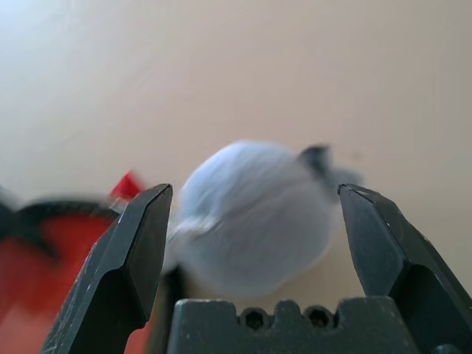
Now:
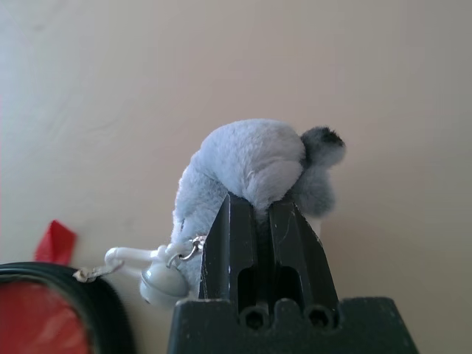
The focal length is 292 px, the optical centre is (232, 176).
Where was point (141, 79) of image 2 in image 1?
[236, 66]
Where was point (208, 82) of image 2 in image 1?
[299, 90]
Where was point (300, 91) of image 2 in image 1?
[383, 128]
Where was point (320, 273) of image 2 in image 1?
on the gripper
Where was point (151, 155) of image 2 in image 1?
[235, 142]
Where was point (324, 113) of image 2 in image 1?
[400, 155]
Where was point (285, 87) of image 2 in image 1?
[370, 119]
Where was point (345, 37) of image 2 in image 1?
[438, 90]
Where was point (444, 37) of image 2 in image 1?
out of view
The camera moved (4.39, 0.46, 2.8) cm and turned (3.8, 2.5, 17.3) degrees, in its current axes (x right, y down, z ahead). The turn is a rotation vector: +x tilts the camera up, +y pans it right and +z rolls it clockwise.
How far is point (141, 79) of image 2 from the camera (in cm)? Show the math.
Same point in image 1: (236, 66)
Lens distortion: small
Without the rotation = (236, 66) rotated by (-3.8, -2.5, -17.3) degrees = (194, 93)
Disparity in x = 194 − 141 = 53 px
Pixels from centre = 194 − 232 = -38 px
Depth = (focal length × move right − pixels from centre × move ahead) / disparity = (292 × 4.39 − (-38) × 2.8) / 53 = (1281.88 − (-106.4)) / 53 = 1388.28 / 53 = 26.2 cm
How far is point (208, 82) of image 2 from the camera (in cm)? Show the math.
Same point in image 1: (299, 90)
Lens distortion: small
Without the rotation = (299, 90) rotated by (-3.8, -2.5, -17.3) degrees = (260, 97)
Disparity in x = 260 − 208 = 52 px
Pixels from centre = 260 − 232 = 28 px
Depth = (focal length × move right − pixels from centre × move ahead) / disparity = (292 × 4.39 − 28 × 2.8) / 52 = (1281.88 − 78.4) / 52 = 1203.48 / 52 = 23.1 cm
